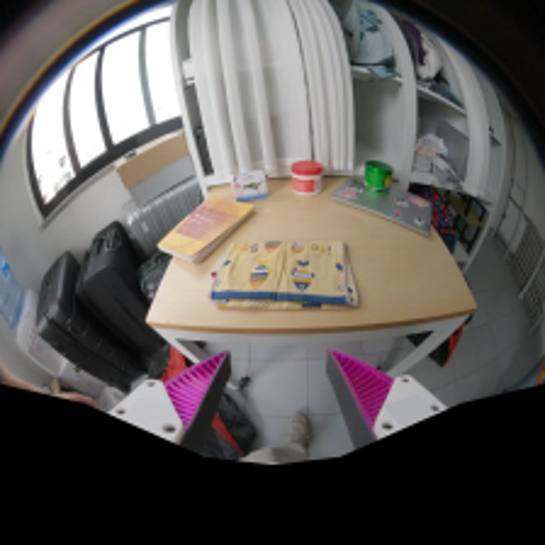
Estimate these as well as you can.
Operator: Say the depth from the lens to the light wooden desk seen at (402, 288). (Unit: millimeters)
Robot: 358
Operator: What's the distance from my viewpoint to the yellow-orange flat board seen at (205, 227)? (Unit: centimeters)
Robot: 52.2
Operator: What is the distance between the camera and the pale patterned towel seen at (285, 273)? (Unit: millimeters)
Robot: 408
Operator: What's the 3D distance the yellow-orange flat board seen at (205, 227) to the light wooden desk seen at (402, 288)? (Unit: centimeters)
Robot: 47.9
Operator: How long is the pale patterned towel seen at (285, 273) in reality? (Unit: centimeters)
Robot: 27.6
